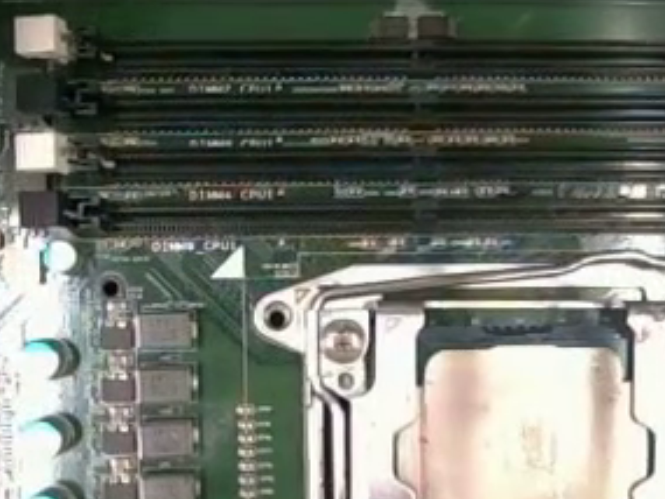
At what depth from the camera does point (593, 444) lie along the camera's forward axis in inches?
6.98

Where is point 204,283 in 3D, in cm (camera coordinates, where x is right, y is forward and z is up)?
(-2.5, 18.3, -0.7)

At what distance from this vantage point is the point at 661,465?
7.03 inches

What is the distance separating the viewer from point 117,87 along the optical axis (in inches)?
7.19

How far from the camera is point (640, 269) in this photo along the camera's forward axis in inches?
7.34

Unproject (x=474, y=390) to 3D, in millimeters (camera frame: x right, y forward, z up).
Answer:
(27, 177, -27)

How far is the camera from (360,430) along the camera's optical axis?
0.581 ft

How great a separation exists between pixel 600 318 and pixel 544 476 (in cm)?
3.3

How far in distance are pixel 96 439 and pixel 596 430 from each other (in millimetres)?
98

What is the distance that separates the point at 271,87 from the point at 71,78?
0.04 m

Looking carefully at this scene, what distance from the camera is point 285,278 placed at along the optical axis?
0.606 feet

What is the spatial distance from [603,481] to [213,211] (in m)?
0.09

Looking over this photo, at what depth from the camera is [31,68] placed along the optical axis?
0.18 m

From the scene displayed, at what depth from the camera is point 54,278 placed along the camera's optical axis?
0.596ft

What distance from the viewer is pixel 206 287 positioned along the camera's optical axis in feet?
0.60

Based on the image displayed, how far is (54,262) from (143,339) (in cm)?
2.2

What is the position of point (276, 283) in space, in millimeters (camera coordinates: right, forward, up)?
(-11, 184, -7)

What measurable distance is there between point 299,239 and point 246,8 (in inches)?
1.82
